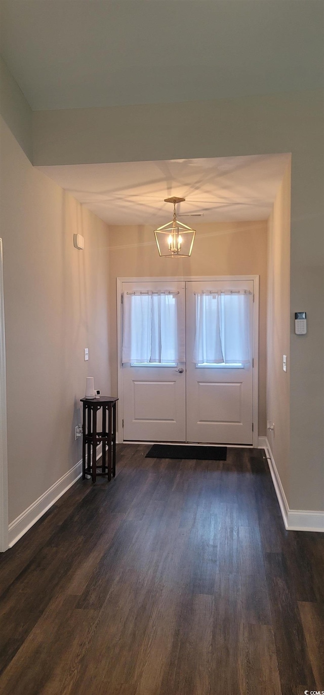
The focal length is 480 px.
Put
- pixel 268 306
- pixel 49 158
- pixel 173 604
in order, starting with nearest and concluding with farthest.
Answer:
pixel 173 604 < pixel 49 158 < pixel 268 306

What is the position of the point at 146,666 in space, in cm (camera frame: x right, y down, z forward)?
(-7, 135, 201)

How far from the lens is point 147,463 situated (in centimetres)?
496

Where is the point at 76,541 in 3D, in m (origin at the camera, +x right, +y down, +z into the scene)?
(-0.57, 1.29, 3.16)

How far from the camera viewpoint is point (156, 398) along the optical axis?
18.7 ft

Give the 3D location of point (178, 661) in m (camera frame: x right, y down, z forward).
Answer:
(0.07, 1.35, 2.05)

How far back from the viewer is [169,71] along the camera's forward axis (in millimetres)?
3090

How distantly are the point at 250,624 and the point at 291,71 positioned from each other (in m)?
3.22

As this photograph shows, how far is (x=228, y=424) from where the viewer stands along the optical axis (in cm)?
557

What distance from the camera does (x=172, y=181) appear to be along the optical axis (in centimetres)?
383

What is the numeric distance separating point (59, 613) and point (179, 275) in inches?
155

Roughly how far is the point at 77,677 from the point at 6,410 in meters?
1.57

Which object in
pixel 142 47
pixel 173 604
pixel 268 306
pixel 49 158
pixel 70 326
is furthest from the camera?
pixel 268 306

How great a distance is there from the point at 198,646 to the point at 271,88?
3.29 meters

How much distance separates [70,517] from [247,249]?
3.47m

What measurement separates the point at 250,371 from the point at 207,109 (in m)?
2.99

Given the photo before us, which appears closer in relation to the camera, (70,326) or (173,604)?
(173,604)

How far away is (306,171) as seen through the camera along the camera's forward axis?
321 cm

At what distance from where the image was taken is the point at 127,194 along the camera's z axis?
424 centimetres

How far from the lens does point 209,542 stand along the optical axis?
10.4ft

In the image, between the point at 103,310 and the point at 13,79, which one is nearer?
the point at 13,79

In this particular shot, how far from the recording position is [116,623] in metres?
2.31

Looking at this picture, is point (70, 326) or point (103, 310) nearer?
point (70, 326)
